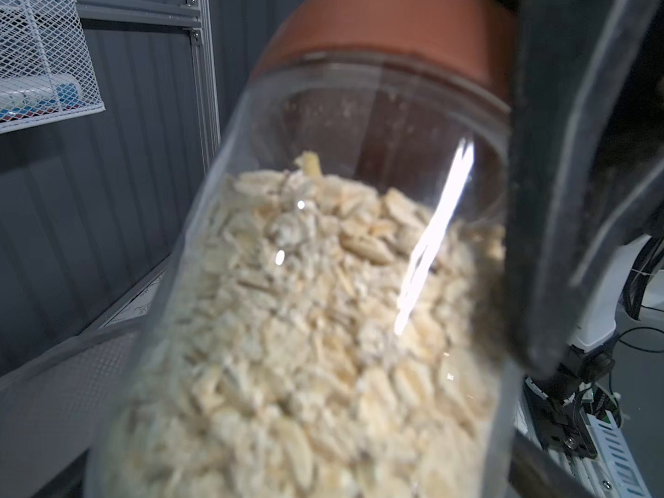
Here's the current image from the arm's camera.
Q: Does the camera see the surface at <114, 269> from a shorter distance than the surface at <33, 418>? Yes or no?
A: no
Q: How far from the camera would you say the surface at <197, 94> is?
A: The camera is 27.5 in from the surface at <197, 94>.
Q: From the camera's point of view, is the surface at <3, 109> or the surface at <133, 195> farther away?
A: Probably the surface at <133, 195>.
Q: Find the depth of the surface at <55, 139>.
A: That's 16.2 in.
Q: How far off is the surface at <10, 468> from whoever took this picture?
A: It's 6.1 in away.
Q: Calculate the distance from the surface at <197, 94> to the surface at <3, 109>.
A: It's about 18.8 in.
